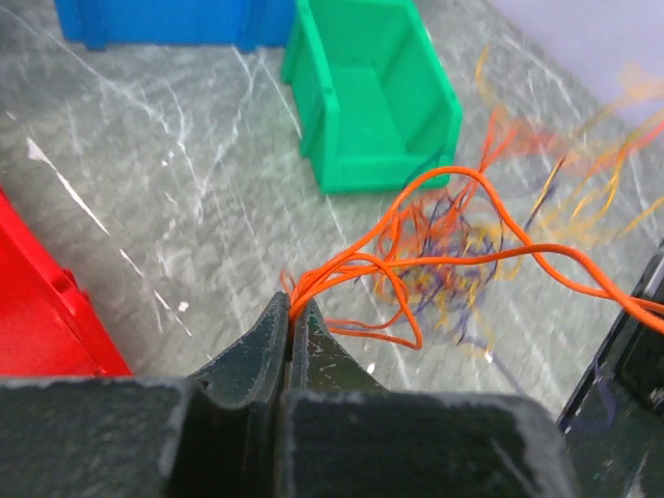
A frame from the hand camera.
Q: Going by depth from the camera, is the surface at (x=643, y=215) the nearer one relative to the surface at (x=494, y=335)? (yes/no)
A: No
Q: Depth reading at the surface at (x=291, y=87)?
A: ~43.5 cm
Q: How far from the camera would you say the surface at (x=250, y=310) is?
A: ~32.3 cm
